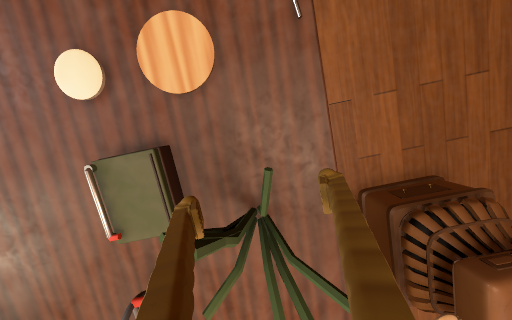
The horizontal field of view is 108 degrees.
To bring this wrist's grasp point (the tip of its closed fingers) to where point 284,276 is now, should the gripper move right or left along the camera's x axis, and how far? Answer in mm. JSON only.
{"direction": "right", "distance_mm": 41}

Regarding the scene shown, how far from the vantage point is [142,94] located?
0.410 m

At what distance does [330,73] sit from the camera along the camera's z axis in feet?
3.758

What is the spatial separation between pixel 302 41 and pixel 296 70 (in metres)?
0.058

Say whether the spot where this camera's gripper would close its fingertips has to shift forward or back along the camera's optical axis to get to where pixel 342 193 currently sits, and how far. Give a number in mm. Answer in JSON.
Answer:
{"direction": "back", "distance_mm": 73}

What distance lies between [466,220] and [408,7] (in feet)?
3.857

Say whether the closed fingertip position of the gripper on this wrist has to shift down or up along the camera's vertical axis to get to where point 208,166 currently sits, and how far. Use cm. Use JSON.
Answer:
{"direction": "up", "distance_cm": 3.1}

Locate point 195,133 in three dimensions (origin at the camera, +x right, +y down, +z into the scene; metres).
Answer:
(-0.135, -0.059, 0.423)

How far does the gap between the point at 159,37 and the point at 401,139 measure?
4.579 ft

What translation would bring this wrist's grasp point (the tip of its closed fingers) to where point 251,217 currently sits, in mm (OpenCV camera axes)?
(-13, 65, 137)

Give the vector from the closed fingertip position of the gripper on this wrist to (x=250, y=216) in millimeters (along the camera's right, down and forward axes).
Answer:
(-15, 63, 136)

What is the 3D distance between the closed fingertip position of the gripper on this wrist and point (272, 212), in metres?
0.238

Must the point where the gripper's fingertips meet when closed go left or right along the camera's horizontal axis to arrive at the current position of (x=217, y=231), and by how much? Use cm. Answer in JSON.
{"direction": "left", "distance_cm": 6.3}

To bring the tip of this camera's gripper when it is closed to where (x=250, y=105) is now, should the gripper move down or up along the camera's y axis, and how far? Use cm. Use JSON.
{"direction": "up", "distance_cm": 16.5}

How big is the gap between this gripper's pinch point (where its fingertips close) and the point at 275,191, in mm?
220

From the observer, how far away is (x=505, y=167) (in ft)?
4.055

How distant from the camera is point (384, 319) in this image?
0.058 m

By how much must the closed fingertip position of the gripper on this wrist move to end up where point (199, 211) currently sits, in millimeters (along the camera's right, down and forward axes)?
(-68, 12, -16)

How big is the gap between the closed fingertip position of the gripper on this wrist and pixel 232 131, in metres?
0.229

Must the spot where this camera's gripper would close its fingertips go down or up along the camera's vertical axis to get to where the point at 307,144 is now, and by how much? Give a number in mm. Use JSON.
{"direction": "up", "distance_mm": 81}
